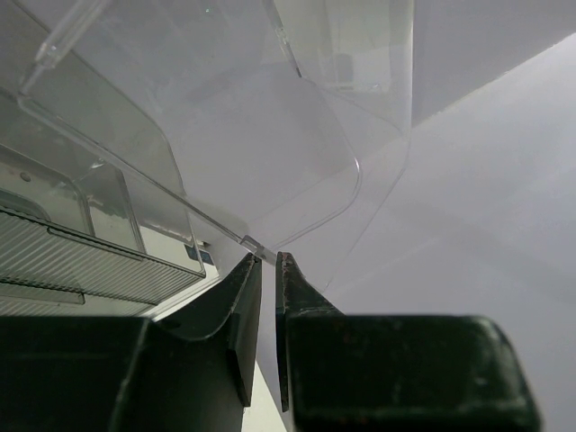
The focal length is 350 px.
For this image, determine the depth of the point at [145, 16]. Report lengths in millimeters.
It's about 330 mm away.

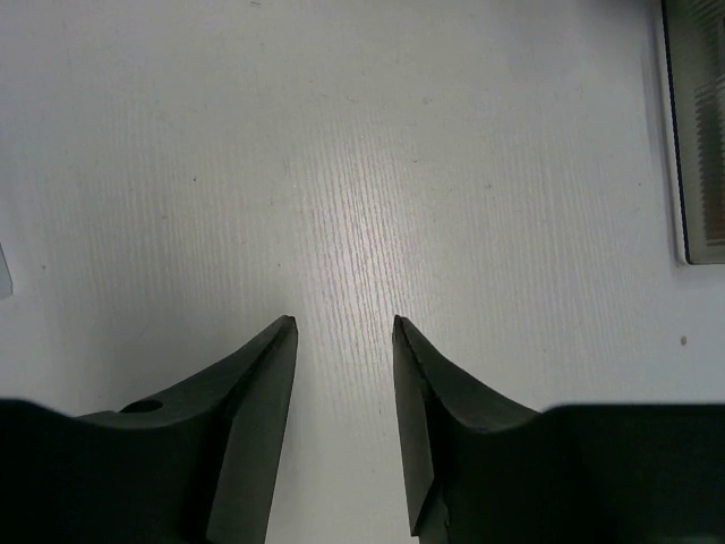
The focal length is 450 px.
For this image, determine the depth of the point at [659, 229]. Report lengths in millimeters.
It's about 323 mm away.

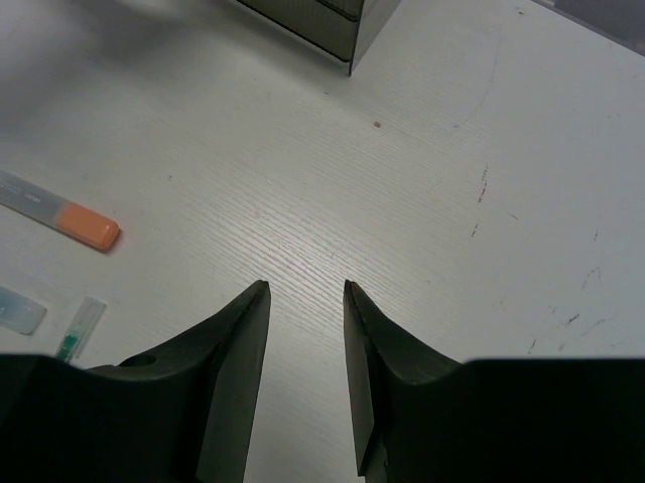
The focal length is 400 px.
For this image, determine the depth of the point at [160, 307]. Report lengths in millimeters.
It's about 305 mm away.

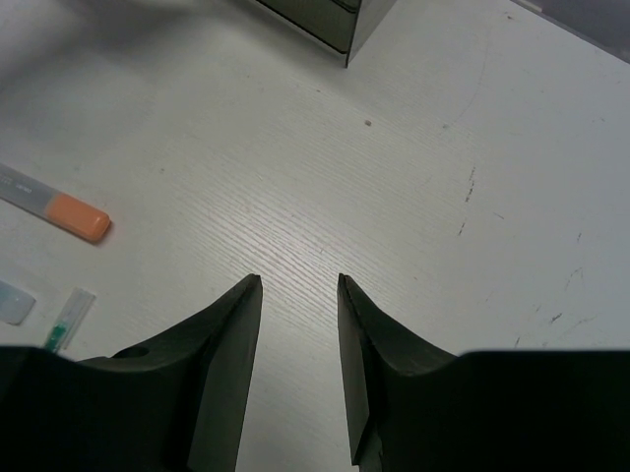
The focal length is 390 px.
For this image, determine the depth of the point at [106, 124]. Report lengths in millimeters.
It's about 334 mm away.

